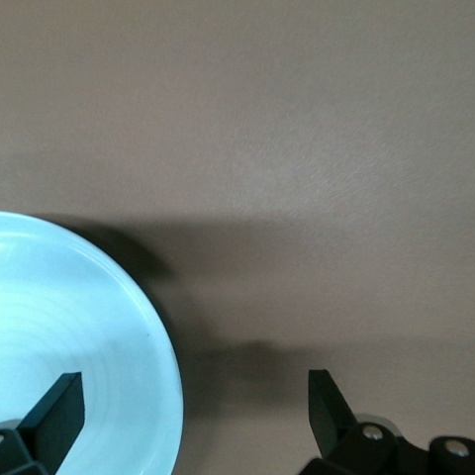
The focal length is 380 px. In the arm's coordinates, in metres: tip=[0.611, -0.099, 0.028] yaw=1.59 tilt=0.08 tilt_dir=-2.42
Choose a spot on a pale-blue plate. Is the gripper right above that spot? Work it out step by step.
Pale-blue plate: at (21, 318)
Spot straight below the gripper: (203, 350)
Error right in the image ≈ -0.097 m
Error up in the image ≈ 0.017 m
Image right, in the arm's axes = (cos(yaw), sin(yaw)) = (cos(1.59), sin(1.59)) = (-0.019, 1.000)
Image up, in the arm's axes = (-sin(yaw), cos(yaw)) = (-1.000, -0.019)
Move = error right × image right + error up × image up = -0.097 × (-0.019, 1.000) + 0.017 × (-1.000, -0.019) = (-0.015, -0.097) m
Goal = tip + move = (0.611, -0.099) + (-0.015, -0.097) = (0.596, -0.196) m
Length of the move = √((-0.015)² + (-0.097)²) = 0.098 m
Lined up (within 0.02 m)? 0.098 ≥ 0.02, so no
